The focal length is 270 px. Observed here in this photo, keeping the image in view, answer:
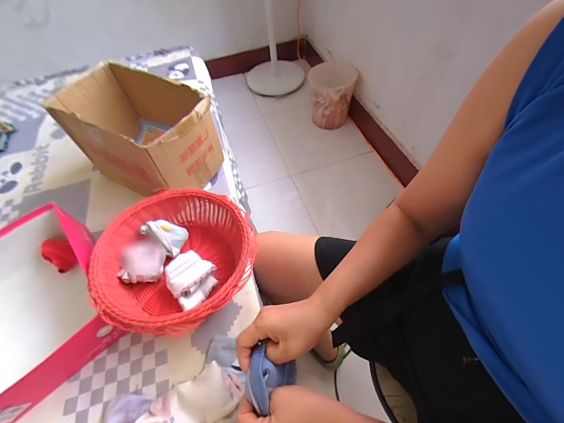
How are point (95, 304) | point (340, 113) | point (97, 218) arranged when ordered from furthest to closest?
point (340, 113) → point (97, 218) → point (95, 304)

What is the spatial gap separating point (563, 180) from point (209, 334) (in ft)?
1.680

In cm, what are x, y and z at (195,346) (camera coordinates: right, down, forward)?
(-15.3, 24.0, 49.0)

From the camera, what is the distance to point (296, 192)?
1.248 metres

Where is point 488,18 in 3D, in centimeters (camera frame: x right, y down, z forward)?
(51.2, -47.7, 68.0)

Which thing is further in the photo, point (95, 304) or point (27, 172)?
point (27, 172)

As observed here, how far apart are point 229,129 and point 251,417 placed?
1.468 m

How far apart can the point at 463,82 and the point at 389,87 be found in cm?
29.4

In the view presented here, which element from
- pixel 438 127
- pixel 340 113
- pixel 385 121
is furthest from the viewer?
pixel 340 113

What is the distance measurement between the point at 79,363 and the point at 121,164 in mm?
391

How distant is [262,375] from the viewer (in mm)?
315

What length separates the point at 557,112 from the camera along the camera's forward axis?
0.192m

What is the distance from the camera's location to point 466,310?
32.6 cm

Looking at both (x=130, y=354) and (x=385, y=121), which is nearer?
(x=130, y=354)

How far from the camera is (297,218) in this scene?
1175mm

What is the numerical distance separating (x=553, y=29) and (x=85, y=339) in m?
0.657

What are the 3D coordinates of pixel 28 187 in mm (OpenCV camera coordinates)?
(-684, -64, 742)

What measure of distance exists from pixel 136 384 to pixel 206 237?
284 mm

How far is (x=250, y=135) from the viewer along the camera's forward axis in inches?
64.00

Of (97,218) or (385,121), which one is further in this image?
(385,121)

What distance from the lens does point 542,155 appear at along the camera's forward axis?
0.200m

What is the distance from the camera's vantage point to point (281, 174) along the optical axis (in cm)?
161.1

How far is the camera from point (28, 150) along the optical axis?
2.755ft
